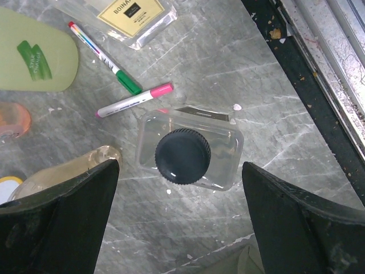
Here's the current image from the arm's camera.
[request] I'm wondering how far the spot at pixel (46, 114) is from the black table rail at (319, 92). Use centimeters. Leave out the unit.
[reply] 40.8
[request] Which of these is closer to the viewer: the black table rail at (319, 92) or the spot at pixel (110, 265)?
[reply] black table rail at (319, 92)
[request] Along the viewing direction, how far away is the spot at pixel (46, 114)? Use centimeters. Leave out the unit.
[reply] 35.6
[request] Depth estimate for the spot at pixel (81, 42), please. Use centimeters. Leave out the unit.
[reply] 32.5
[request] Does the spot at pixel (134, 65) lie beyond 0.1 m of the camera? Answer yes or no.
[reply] Yes.
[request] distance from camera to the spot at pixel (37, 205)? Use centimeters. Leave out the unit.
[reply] 7.5
